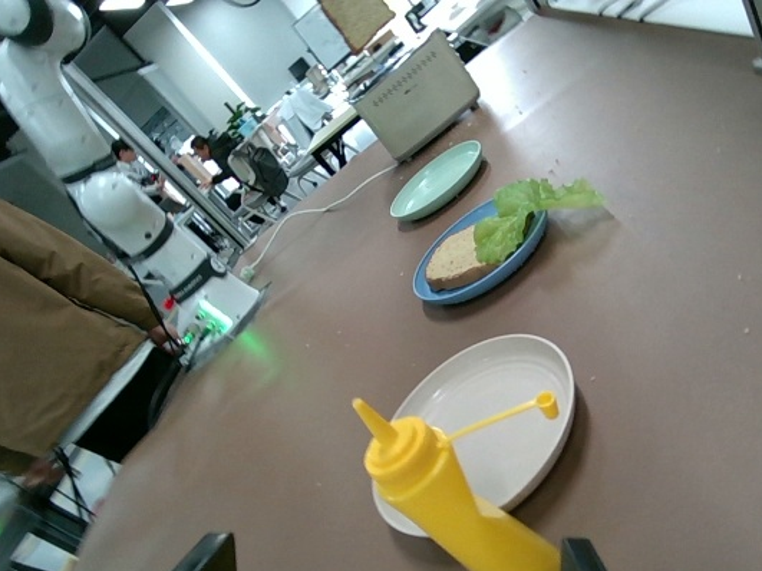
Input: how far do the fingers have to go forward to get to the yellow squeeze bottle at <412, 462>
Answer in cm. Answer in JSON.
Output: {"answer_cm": 10.1}
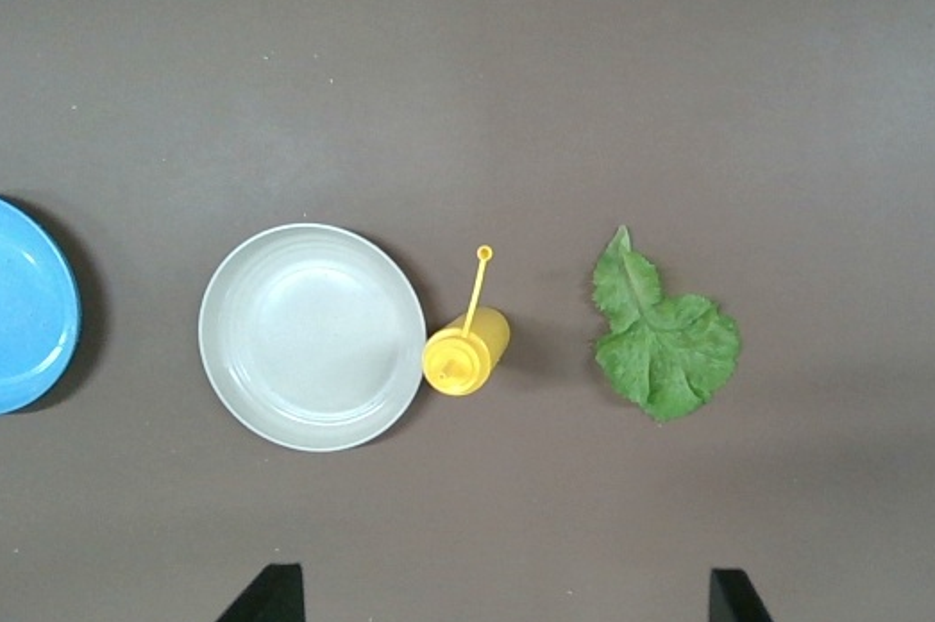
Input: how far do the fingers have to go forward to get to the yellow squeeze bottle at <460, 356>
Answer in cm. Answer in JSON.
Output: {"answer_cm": 29.9}
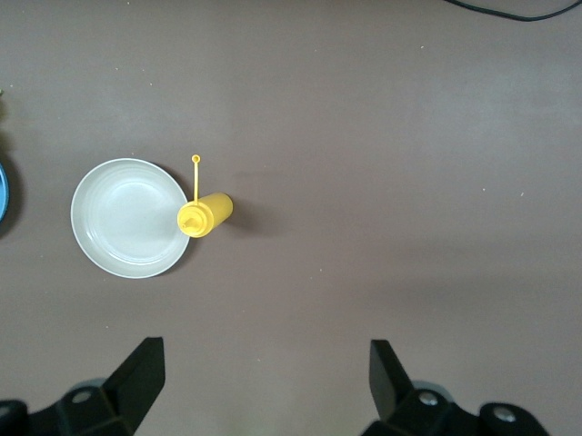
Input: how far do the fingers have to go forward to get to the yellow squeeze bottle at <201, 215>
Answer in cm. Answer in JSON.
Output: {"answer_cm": 28.1}
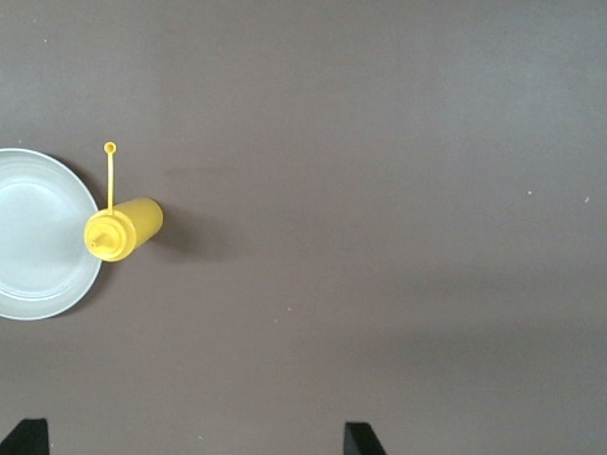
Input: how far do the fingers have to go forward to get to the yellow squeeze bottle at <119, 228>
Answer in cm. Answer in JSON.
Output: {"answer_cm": 28.1}
